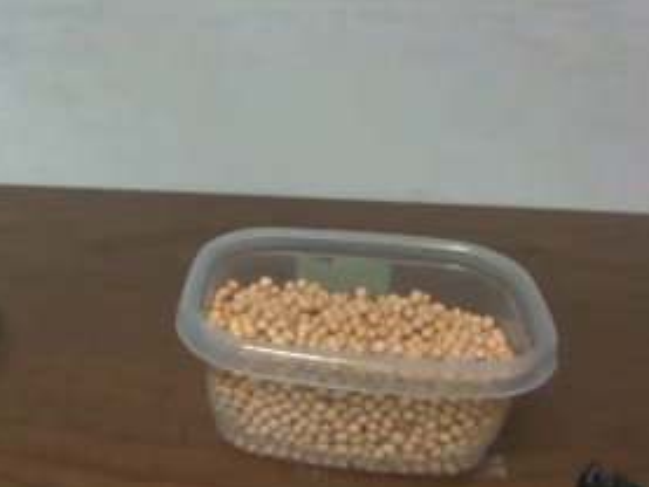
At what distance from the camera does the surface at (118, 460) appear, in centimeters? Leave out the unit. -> 33.9
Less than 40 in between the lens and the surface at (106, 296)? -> yep
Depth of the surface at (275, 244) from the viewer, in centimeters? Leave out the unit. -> 39.7
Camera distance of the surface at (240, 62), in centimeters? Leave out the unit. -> 58.2
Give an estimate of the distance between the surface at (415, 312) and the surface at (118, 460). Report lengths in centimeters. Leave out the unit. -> 16.2
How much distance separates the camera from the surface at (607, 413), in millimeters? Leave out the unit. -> 413
